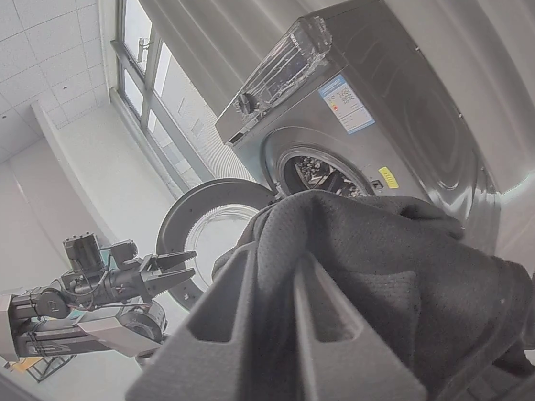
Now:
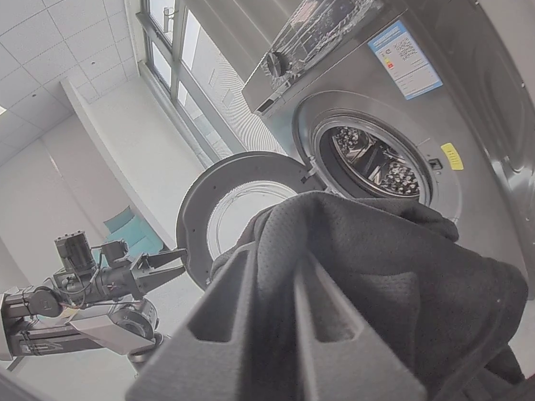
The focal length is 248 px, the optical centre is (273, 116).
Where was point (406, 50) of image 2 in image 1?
[346, 96]
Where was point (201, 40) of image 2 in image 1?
[171, 70]
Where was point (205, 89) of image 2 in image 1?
[176, 118]
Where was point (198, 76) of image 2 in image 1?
[169, 105]
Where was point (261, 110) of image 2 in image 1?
[233, 141]
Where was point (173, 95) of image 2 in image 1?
[143, 123]
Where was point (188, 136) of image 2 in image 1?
[157, 166]
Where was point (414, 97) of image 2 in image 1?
[354, 132]
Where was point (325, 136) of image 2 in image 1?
[288, 165]
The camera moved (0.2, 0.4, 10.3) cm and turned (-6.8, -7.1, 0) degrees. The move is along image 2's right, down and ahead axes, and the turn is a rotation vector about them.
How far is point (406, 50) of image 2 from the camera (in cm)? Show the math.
Match in image 1: (346, 96)
Lens distortion: too large to triangulate
Depth by eye ≈ 31.8 cm
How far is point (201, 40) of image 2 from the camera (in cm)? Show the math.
Match in image 1: (171, 70)
Lens distortion: small
With the camera's turn undone = (171, 70) rotated by (6.8, 7.1, 0) degrees = (203, 41)
Disparity in x = 203 − 201 = 2 px, too small to triangulate
Depth by eye ≈ 239.8 cm
